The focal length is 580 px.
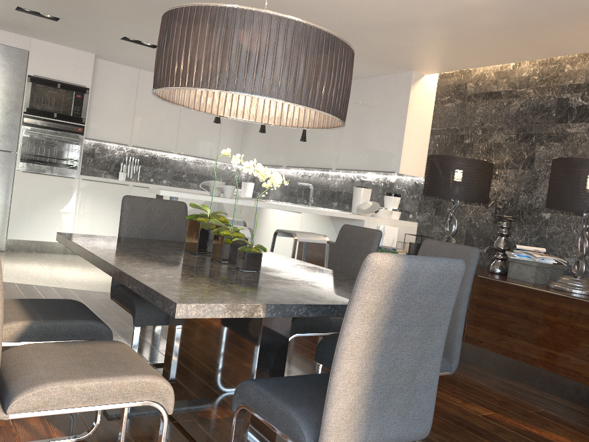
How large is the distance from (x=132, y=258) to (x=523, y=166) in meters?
3.71

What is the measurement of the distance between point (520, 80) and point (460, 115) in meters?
0.73

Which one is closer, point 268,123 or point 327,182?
point 268,123

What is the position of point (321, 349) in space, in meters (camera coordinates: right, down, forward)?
(0.12, 0.57, 2.57)

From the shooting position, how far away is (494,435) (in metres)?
2.88

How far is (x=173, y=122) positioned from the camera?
8322mm

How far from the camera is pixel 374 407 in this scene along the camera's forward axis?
5.09ft

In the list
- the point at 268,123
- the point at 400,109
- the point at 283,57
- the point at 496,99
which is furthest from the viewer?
the point at 400,109

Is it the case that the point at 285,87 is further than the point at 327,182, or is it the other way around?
the point at 327,182

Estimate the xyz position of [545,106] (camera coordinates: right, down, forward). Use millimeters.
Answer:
(2136, -978, 4734)

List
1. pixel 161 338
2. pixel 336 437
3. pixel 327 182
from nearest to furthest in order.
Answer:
pixel 336 437 → pixel 161 338 → pixel 327 182

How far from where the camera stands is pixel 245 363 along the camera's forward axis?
85.9 inches

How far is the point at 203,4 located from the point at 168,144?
6.35 meters

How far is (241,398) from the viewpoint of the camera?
1868 mm

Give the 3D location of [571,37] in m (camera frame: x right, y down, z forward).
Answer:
(1.99, -1.33, 3.98)

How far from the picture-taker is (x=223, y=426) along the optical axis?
7.48 feet

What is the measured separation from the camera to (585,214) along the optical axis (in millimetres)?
4005

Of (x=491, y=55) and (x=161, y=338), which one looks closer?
(x=161, y=338)

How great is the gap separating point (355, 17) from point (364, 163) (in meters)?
2.09

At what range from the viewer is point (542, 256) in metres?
4.19

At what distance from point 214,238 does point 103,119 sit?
5.86 metres

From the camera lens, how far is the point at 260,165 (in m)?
2.60

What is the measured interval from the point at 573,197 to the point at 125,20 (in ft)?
14.0
